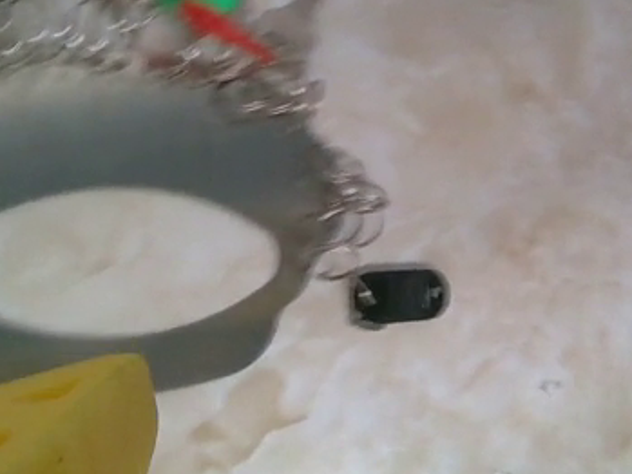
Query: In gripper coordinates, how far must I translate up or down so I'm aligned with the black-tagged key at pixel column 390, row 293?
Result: 12.2 cm down.
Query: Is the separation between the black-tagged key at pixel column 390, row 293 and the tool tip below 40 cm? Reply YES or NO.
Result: YES.
